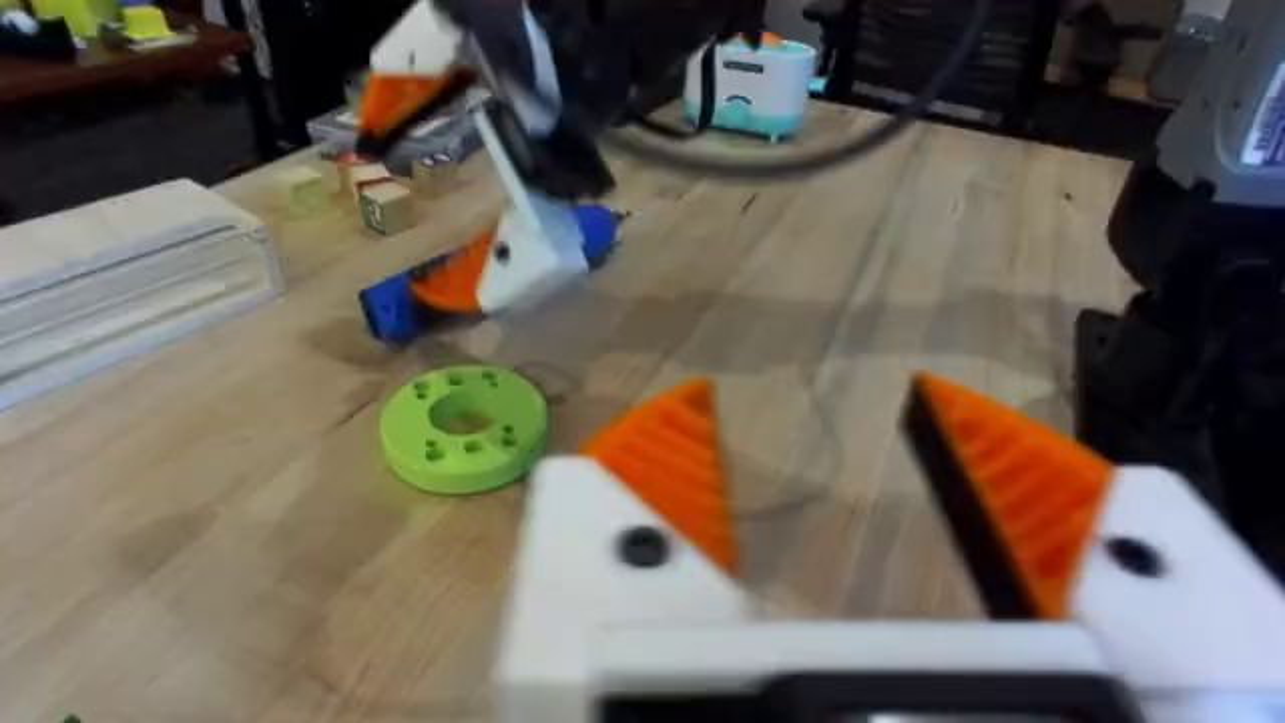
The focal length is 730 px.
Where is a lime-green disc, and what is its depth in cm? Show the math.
Position in the image: (466, 418)
Edge pixels: (380, 429), (545, 429)
Span in the image = 545 - 380 = 165 px
Actual span ≈ 8.5 cm
Distance from the camera = focal length * actual span / span in the image = 730 * 8.5 / 165 = 37.6 cm
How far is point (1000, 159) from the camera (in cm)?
79.4
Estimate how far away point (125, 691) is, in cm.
28.5
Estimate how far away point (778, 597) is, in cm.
33.7
